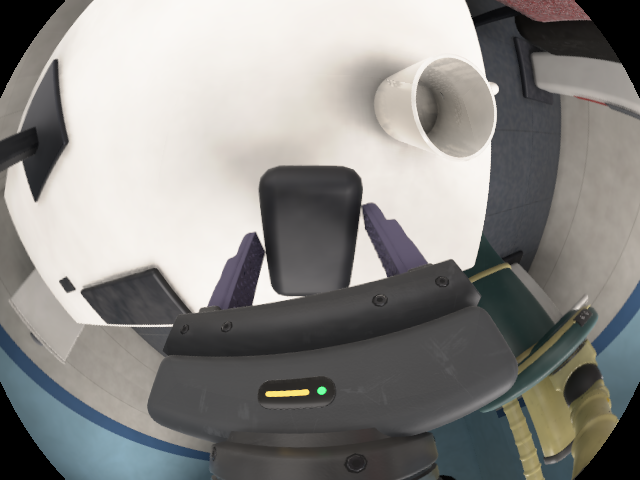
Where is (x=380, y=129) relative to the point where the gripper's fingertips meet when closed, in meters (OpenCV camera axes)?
(0.073, -0.113, 0.051)

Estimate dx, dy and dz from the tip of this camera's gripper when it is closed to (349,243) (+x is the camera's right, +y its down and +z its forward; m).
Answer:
(0.027, 0.010, -0.008)

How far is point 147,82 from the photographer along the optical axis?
14.1cm

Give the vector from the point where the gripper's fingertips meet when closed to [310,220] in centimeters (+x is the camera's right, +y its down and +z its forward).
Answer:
(0.1, -0.5, -2.1)

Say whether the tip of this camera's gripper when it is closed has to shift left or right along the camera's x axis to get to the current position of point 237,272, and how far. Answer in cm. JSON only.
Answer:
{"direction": "left", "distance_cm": 3.9}

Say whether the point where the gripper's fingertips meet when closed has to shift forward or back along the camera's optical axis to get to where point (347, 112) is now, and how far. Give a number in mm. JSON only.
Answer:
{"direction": "forward", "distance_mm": 40}

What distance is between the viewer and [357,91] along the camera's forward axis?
0.180 meters

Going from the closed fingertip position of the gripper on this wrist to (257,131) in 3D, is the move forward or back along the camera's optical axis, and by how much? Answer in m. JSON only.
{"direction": "forward", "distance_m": 0.045}

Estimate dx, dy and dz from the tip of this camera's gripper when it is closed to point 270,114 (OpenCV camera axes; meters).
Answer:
(-0.045, -0.123, 0.036)

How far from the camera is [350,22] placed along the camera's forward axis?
0.134 meters

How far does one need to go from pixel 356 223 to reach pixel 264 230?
6.3 centimetres

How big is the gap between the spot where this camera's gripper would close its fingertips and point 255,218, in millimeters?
125

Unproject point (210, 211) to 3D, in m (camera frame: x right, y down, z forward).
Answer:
(-0.139, -0.036, 0.242)

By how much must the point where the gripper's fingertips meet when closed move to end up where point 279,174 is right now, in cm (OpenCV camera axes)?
(-1.7, -3.1, -3.2)

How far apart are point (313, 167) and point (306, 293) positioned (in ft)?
0.321

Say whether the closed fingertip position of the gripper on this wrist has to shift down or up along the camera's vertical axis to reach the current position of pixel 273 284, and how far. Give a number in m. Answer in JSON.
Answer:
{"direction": "down", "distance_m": 0.044}

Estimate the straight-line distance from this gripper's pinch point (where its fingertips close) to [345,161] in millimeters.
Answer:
111

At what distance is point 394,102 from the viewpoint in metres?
0.135

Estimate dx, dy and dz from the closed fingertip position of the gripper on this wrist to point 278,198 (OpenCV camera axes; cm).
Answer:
(-1.8, -1.7, -3.0)

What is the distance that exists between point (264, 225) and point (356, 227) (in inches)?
2.45
